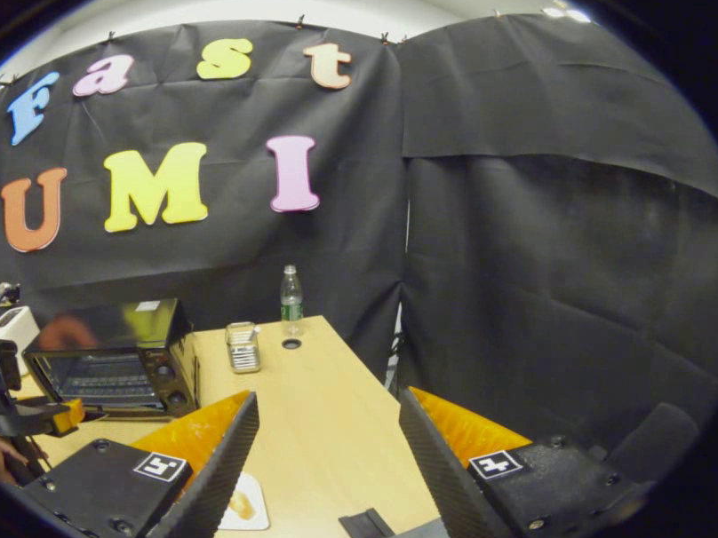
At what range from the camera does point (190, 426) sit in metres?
0.09

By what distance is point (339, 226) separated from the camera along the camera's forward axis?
1040mm

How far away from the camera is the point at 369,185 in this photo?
1.05 metres

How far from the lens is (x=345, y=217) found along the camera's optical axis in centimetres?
104.3

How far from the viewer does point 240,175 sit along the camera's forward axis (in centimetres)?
82.3

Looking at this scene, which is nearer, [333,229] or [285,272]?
[285,272]

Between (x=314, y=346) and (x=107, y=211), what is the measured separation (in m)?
0.81

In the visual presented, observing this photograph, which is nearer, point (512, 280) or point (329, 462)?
point (329, 462)

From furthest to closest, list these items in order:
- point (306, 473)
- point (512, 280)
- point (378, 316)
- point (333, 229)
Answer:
point (378, 316) > point (333, 229) > point (512, 280) > point (306, 473)

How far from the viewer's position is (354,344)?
1.19 meters

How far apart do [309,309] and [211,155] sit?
716 millimetres

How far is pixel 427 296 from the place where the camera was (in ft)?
3.50

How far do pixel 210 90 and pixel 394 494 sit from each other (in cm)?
127.5

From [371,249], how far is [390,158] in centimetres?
41.5

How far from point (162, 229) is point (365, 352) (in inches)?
39.30

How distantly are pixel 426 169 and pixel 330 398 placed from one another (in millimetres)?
925

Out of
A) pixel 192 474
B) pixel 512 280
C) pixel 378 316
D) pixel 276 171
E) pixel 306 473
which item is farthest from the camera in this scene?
pixel 378 316

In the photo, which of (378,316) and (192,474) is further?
(378,316)

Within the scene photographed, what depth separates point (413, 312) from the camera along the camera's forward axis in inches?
44.90

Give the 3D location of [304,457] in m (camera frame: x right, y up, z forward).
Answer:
(-0.080, -0.354, 0.371)

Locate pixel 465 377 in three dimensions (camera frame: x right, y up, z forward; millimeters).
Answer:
(392, -430, 910)

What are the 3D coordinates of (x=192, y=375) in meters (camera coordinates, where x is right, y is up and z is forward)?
(-0.338, -0.249, 0.477)

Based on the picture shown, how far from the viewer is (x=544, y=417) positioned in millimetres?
621
